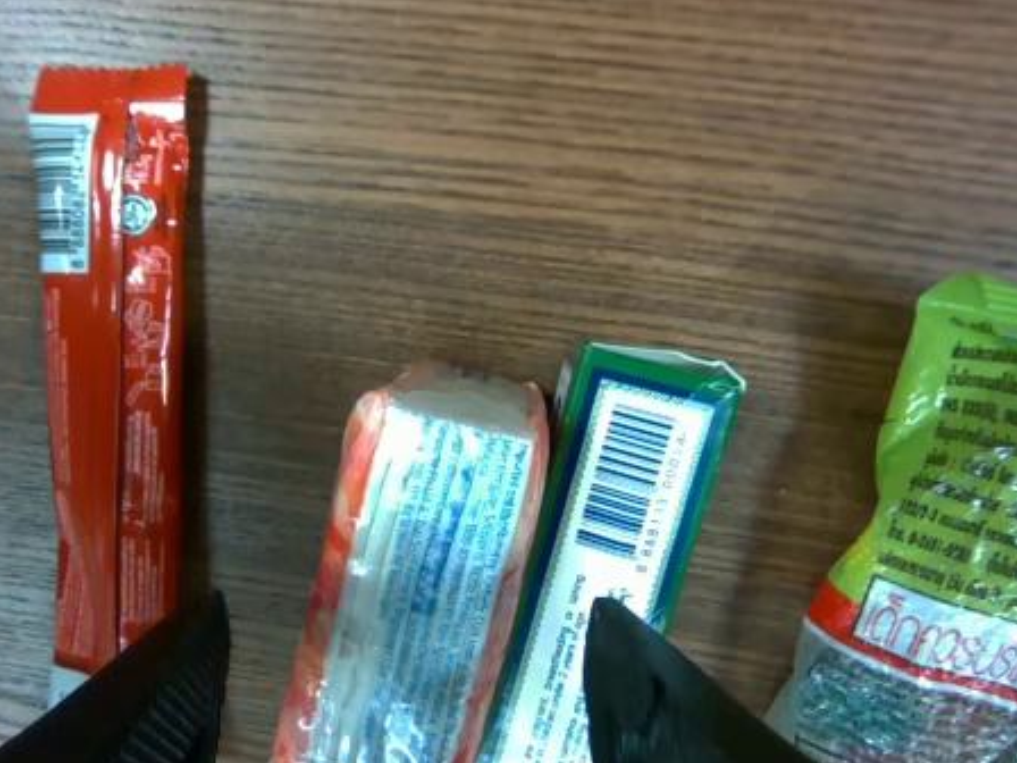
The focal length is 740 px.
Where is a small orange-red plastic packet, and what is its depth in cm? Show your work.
Pixel: (105, 123)
Edges: (45, 385), (179, 380)
Size in pixels = √((179 - 45)² + (385 - 380)²) = 134 px
Actual size ≈ 2.8 cm
Depth = focal length × actual size / size in pixels = 740 × 2.8 / 134 = 15.5 cm
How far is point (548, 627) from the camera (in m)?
0.118
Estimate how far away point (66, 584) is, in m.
0.154
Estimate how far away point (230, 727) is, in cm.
16.3
